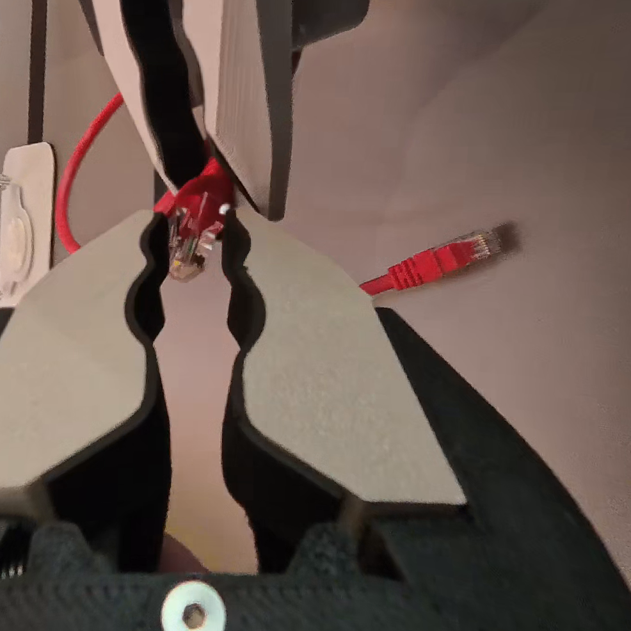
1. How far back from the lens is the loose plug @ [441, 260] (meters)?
Estimated at 0.216 meters.
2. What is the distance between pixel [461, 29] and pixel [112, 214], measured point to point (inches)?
That's roughly 11.5 inches.
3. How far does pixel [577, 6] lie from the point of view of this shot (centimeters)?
Roughly 19.0 centimeters.
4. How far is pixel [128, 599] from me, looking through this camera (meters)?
Estimated at 0.050 meters.
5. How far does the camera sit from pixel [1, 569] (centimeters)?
It's about 5.5 centimeters away.
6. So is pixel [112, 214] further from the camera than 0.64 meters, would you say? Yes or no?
No.
